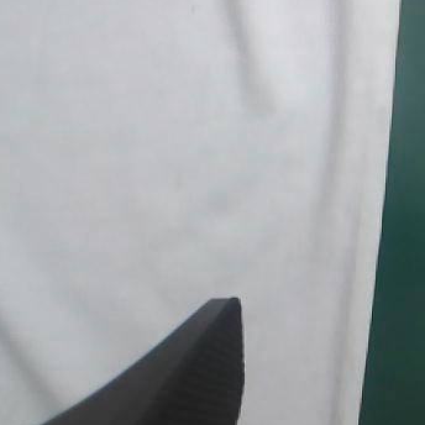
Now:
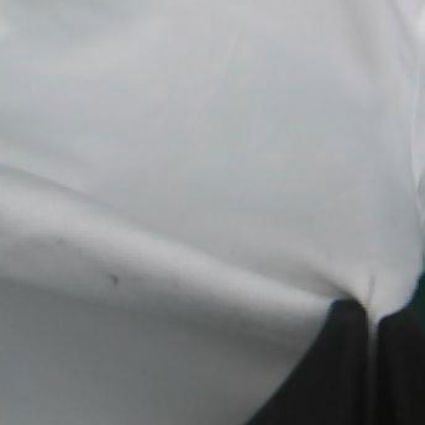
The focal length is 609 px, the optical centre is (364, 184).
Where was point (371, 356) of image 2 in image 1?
on the gripper
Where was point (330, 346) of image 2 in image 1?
on the gripper
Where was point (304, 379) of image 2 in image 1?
on the gripper
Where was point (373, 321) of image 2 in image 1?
on the gripper
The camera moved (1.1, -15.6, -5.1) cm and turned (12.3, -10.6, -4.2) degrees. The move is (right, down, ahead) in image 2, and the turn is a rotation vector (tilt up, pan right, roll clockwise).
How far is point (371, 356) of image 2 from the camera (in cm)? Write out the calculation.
In image 1: it moves with the camera, so can't triangulate
Estimated depth ≈ 10.1 cm
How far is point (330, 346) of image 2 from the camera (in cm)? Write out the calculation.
In image 1: it moves with the camera, so can't triangulate
Estimated depth ≈ 9.7 cm
